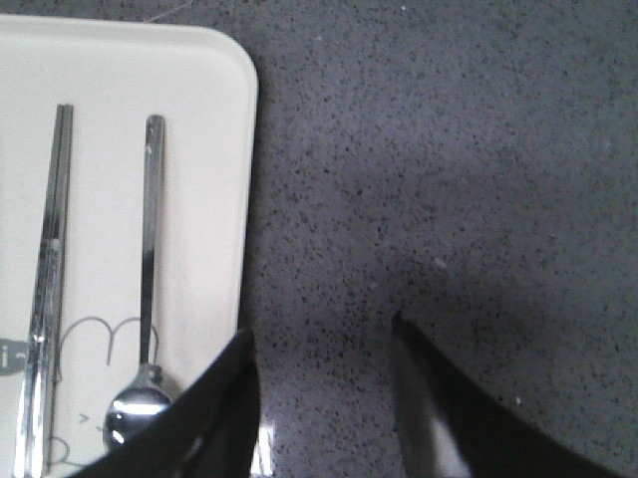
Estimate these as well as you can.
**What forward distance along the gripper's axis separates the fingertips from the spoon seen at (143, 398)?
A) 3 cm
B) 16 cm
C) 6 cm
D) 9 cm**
D

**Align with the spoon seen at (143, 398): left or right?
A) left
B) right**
A

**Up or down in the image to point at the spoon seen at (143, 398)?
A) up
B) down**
B

